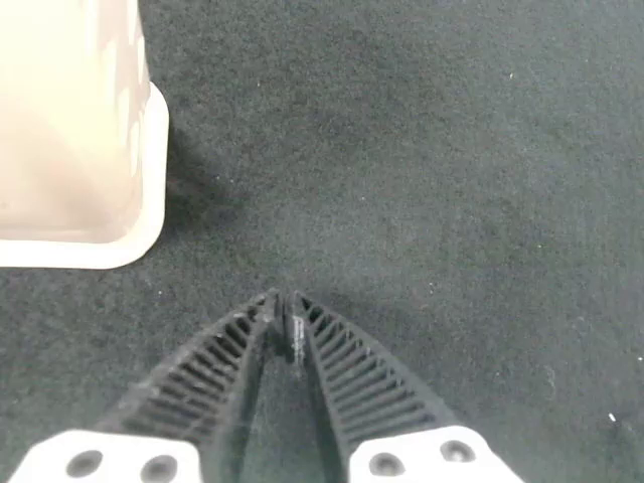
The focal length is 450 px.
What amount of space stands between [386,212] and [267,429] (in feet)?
0.32

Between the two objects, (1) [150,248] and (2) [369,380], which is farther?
(1) [150,248]

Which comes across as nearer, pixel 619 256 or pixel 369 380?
pixel 369 380

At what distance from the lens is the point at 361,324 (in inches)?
6.98

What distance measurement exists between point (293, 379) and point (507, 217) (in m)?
0.12

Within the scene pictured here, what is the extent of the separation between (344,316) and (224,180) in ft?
0.23

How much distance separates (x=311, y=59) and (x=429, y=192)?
3.14 inches

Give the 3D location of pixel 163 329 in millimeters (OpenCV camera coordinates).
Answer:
(-59, 30, 158)

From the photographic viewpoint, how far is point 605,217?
226mm

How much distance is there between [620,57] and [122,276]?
0.28 m

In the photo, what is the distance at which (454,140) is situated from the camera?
21.4 centimetres

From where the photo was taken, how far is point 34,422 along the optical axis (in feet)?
0.46

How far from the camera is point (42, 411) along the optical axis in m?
0.14

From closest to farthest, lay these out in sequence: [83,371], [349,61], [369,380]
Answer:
[369,380] < [83,371] < [349,61]

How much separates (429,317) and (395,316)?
1.5 centimetres

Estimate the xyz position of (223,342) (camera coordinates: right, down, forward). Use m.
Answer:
(-0.027, 0.024, 0.110)

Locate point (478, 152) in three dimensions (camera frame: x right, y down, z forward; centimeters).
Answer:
(6.9, -4.2, 21.6)

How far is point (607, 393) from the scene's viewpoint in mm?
201

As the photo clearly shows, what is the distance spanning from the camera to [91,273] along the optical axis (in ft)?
0.51

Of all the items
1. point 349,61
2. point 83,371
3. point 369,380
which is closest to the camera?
point 369,380

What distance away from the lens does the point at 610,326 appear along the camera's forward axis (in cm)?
21.0

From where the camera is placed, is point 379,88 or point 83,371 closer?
point 83,371

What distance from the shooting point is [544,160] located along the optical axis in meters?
0.23
